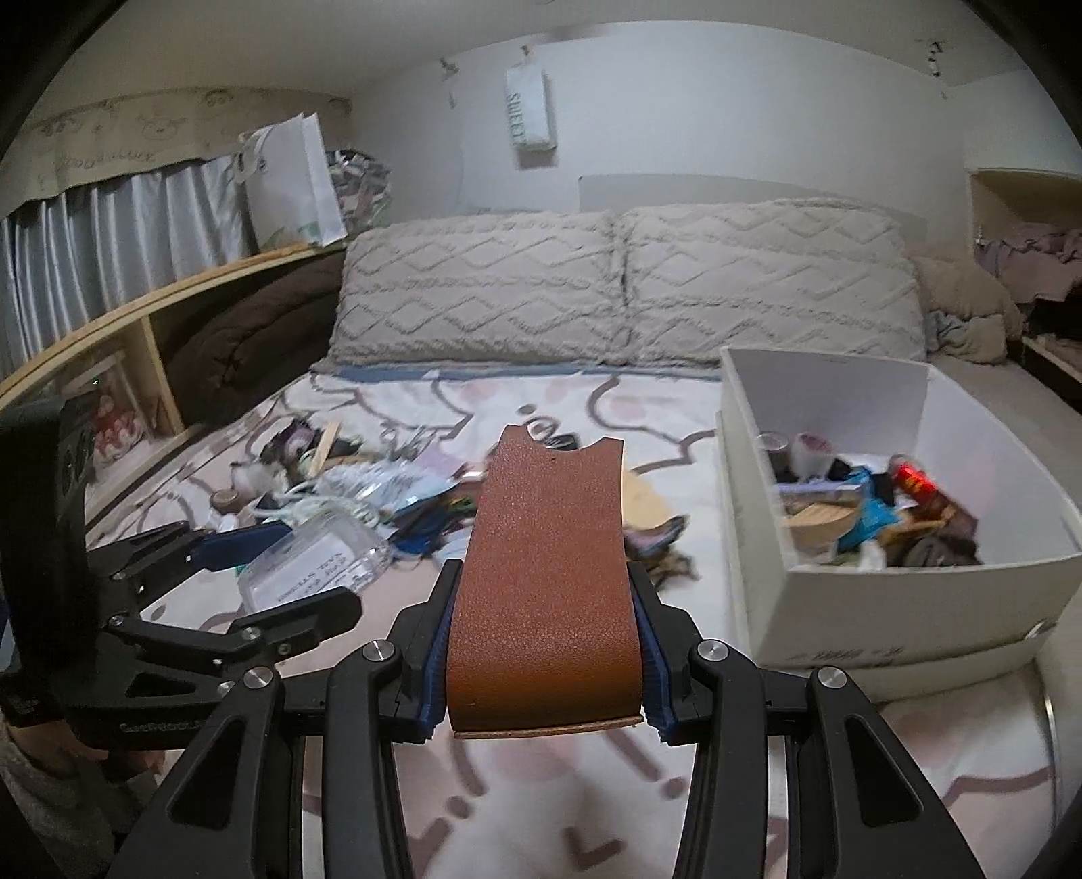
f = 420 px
Prompt: the brown leather case how wide
Use meters.
Response: Around 0.042 m.

Prompt: If you stretched a string from the brown leather case at (542, 654) straight to the white box at (865, 614), how long would it be? Use meters.
Response: Around 0.150 m.

Prompt: Range to the white box? Use meters.
Response: Around 0.134 m.

Prompt: I want to know how far the brown leather case is from the camera. Use meters.
Response: Around 0.086 m.

